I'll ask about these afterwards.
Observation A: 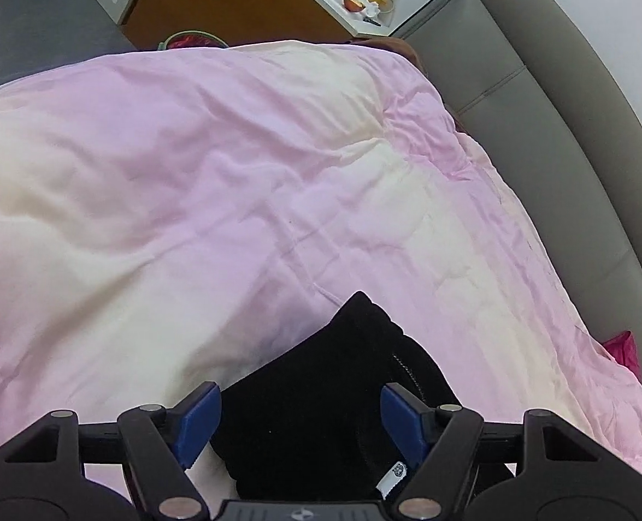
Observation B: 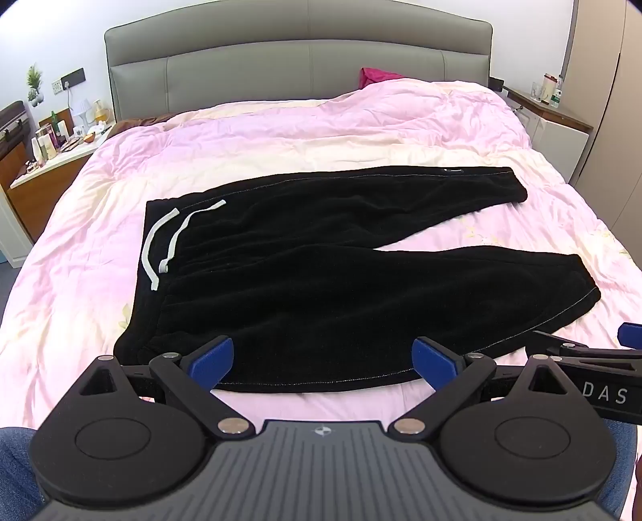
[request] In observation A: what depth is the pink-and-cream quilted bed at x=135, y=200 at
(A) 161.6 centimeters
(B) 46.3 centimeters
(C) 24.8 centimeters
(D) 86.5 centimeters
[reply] C
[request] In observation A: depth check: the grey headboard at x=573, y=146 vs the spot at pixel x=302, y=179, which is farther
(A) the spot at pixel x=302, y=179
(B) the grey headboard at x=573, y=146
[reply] B
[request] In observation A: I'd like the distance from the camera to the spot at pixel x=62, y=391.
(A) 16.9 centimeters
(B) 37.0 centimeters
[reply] A
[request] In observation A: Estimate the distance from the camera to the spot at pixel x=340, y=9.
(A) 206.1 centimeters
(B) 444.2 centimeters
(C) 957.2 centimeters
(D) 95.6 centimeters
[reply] D
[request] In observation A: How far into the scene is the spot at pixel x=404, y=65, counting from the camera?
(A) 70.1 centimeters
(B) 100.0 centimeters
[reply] A
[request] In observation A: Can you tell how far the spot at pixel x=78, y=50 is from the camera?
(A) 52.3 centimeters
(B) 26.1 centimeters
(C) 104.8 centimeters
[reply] C
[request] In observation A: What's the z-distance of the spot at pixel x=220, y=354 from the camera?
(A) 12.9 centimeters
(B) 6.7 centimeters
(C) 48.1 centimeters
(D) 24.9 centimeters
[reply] D
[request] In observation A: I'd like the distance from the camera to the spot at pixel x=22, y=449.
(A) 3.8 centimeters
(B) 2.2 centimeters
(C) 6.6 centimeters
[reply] C
